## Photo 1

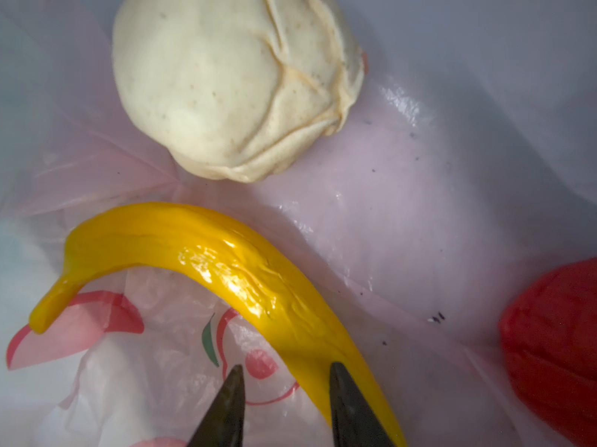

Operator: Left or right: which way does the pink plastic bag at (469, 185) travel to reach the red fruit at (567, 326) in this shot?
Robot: right
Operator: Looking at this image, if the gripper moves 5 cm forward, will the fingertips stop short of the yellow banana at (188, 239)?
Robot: No
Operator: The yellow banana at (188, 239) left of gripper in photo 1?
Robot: Yes
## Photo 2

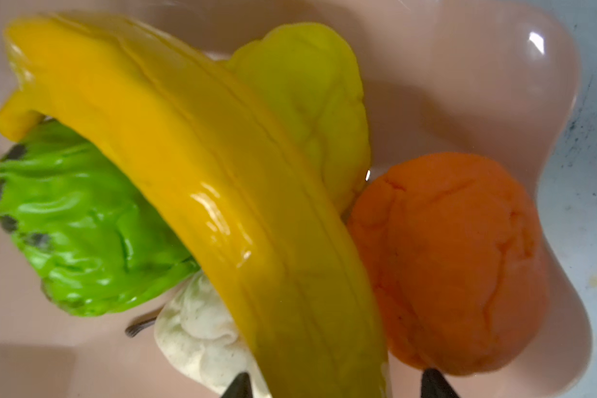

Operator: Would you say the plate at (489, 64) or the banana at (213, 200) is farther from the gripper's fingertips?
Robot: plate
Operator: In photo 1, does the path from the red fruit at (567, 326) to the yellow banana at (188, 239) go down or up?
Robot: up
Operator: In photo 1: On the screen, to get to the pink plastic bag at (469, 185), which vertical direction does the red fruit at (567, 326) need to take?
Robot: up
